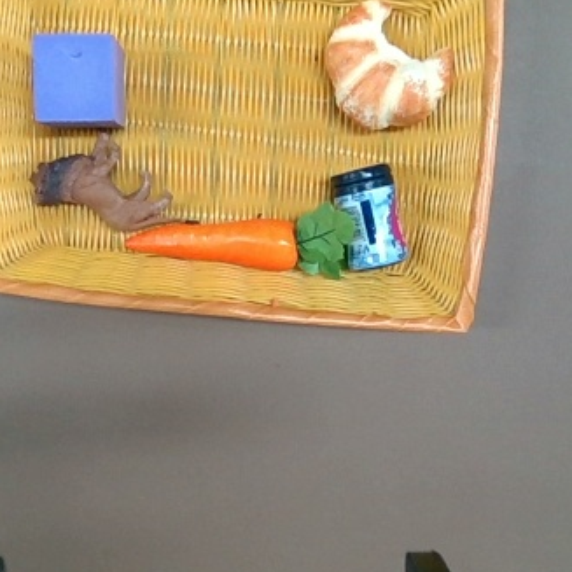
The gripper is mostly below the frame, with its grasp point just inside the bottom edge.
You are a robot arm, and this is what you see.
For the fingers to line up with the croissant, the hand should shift 114 mm right.
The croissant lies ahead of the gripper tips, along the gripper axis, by 365 mm.
